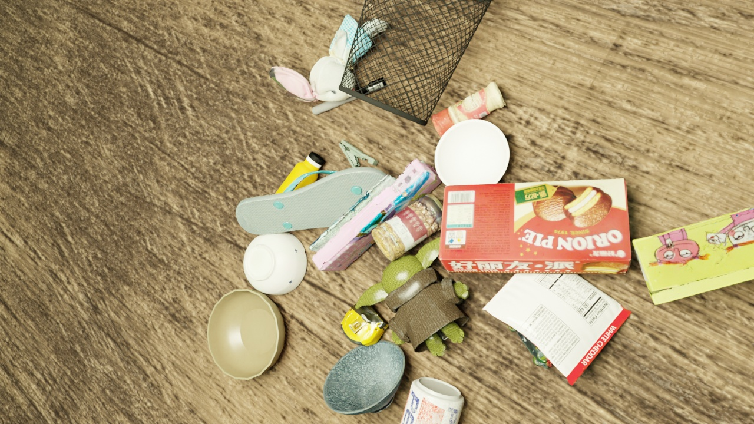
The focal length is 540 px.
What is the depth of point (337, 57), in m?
0.84
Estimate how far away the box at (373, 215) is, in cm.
84.1
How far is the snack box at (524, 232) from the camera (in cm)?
72.2
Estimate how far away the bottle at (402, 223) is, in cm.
80.6
